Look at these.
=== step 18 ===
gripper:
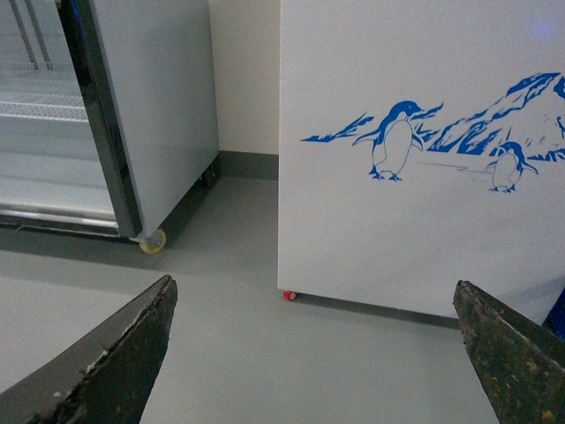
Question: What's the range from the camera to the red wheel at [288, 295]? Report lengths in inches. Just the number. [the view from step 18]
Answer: 31.1

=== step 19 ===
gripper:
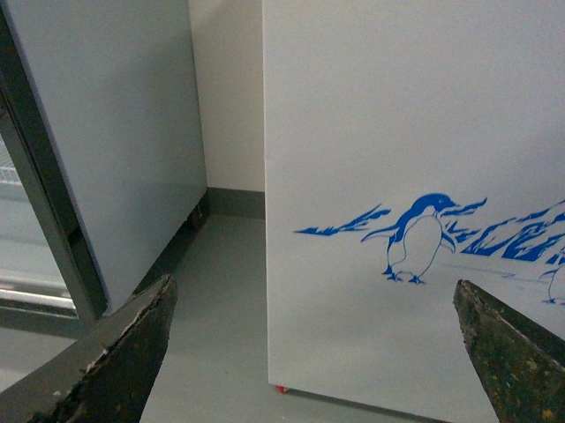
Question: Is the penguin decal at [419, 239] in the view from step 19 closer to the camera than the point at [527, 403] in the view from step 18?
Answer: no

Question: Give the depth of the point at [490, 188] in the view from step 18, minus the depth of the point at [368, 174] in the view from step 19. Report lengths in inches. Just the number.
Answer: 5.5

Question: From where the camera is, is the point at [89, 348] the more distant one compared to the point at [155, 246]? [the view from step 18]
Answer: no

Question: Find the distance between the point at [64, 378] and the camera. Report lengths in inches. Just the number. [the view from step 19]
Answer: 2.4

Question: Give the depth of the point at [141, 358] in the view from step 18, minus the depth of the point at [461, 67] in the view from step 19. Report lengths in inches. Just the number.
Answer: -8.6

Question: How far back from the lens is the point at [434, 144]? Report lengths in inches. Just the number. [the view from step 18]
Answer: 19.6

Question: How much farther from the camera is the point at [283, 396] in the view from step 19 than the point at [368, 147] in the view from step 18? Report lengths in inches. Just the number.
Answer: 5.0

